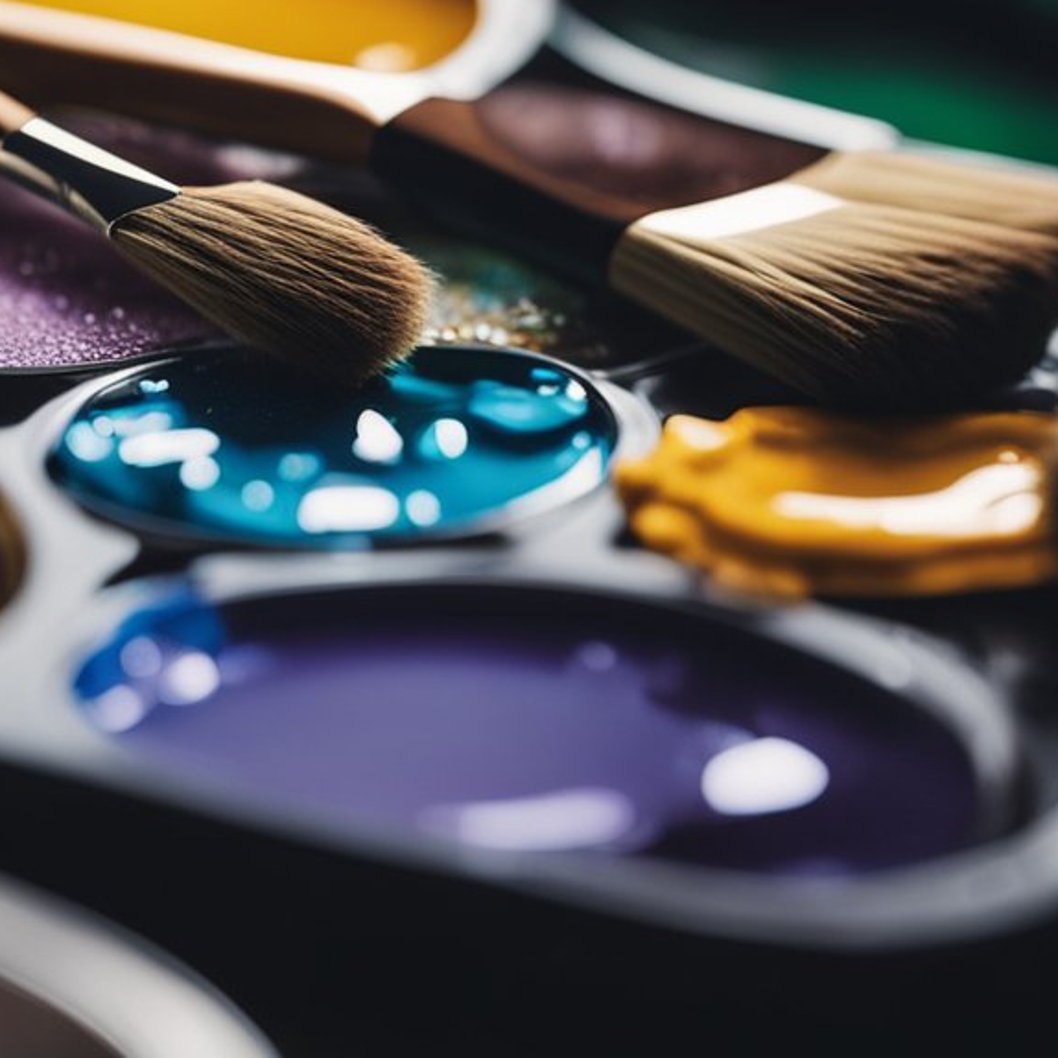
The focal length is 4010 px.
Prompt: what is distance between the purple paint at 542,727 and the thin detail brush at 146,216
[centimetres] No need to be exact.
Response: 5 centimetres

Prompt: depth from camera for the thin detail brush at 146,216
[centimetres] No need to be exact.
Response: 25 centimetres

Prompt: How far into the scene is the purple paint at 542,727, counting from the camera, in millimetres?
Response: 215 millimetres

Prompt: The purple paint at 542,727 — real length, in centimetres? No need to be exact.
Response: 5 centimetres

